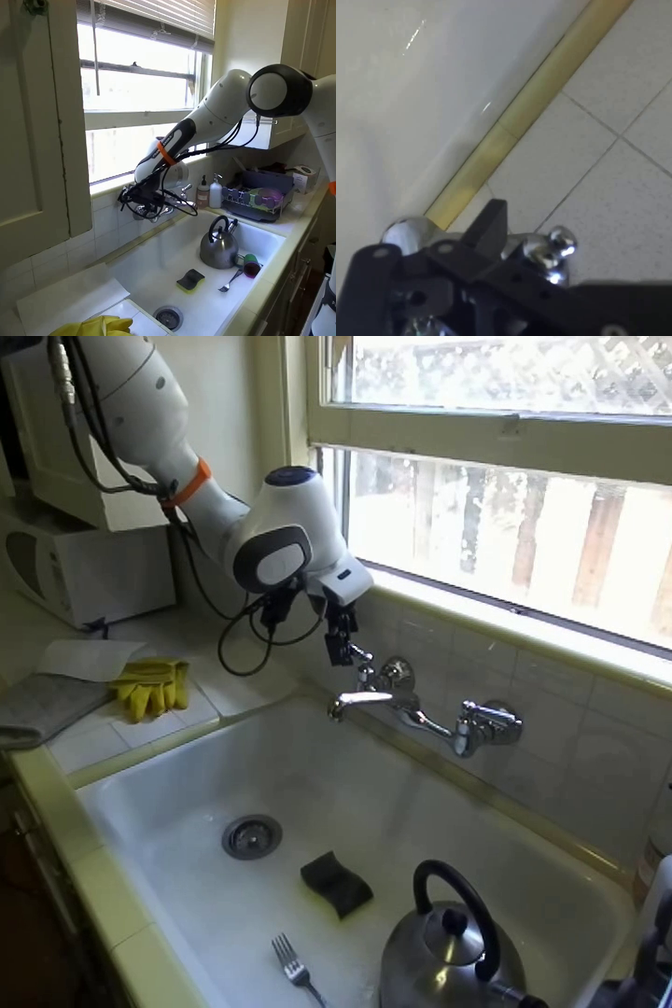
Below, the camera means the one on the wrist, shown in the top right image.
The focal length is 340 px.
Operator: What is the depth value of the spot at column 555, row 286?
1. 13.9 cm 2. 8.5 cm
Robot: 2. 8.5 cm
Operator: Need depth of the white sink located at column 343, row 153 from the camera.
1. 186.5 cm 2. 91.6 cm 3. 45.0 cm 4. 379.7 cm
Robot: 3. 45.0 cm
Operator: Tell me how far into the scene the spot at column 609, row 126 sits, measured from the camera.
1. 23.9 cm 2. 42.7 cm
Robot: 1. 23.9 cm
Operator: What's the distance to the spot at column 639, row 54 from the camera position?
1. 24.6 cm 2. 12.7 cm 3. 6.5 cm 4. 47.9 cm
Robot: 1. 24.6 cm
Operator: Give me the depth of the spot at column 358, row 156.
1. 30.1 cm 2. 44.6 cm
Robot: 2. 44.6 cm
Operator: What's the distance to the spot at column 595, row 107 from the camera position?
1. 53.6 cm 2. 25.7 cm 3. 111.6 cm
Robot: 2. 25.7 cm
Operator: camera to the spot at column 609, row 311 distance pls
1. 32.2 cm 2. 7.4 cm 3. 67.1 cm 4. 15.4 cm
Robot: 2. 7.4 cm
